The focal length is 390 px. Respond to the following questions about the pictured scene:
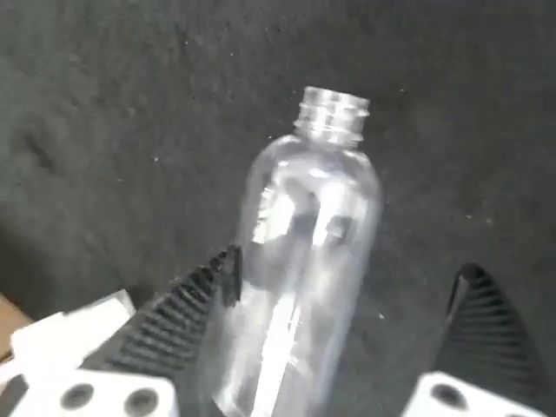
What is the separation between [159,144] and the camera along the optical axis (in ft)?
0.491

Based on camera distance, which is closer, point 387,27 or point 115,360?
point 115,360

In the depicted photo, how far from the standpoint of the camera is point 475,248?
13.8 centimetres

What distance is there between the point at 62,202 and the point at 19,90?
47mm

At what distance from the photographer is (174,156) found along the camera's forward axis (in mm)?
150

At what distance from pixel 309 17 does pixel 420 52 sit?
0.037m

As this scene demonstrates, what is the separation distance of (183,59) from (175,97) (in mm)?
14

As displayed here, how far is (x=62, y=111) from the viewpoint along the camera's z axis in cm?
15.3

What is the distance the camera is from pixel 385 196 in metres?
0.139

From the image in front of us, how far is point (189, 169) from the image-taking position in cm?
15.0

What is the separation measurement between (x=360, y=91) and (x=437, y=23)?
1.16 inches

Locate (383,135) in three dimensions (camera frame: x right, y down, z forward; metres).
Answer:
(0.038, -0.024, 0.133)

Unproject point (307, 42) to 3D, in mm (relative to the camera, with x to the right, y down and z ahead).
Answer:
(12, -53, 129)

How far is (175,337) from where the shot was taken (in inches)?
3.66

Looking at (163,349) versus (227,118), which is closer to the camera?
(163,349)

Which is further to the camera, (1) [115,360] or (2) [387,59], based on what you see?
(2) [387,59]

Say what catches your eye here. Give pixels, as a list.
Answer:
- uncapped clear bottle (305, 252)

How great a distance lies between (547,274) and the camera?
0.136 metres
